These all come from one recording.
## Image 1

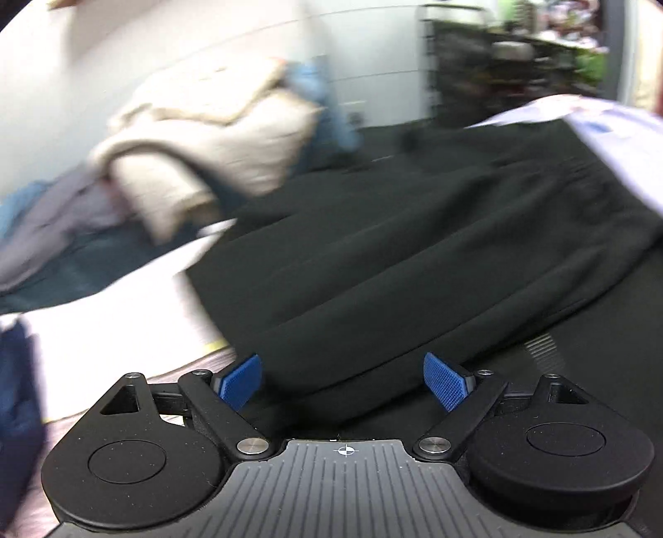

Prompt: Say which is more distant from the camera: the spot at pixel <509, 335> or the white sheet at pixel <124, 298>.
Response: The white sheet at pixel <124, 298>

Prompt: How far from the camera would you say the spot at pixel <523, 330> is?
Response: 187 millimeters

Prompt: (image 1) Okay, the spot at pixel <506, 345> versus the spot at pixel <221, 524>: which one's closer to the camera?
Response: The spot at pixel <221, 524>

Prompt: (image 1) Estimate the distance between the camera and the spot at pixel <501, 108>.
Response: 672 millimeters

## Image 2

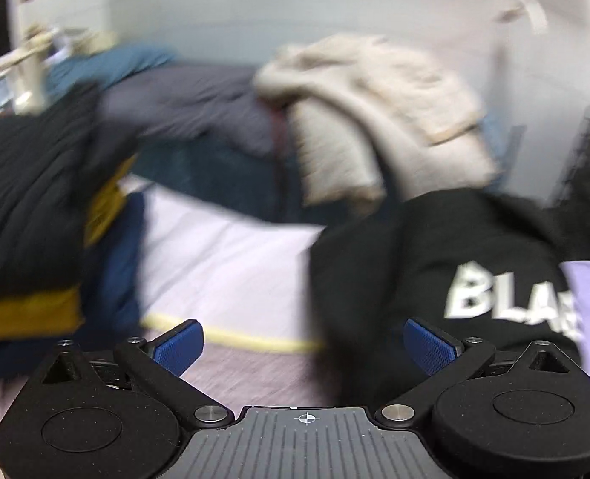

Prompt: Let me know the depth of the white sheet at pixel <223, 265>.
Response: 401 millimeters

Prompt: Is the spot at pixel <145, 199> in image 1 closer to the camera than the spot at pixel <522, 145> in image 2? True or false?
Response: True

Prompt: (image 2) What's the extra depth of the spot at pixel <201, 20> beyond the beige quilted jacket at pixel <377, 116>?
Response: 690 millimeters

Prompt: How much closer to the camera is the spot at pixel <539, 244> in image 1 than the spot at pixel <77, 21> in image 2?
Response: 1099 millimeters

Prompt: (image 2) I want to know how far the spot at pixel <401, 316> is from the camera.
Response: 280 millimeters

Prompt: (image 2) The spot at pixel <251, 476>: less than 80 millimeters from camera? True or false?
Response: True

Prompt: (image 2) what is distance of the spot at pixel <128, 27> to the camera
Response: 1432 millimeters

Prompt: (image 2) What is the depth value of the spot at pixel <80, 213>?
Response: 201 millimeters

